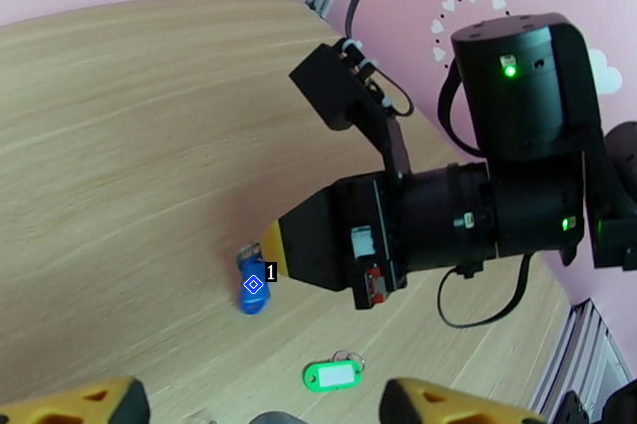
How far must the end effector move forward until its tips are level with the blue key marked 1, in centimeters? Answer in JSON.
{"value_cm": 17.2}
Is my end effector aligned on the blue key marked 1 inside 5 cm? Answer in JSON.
{"value": false}
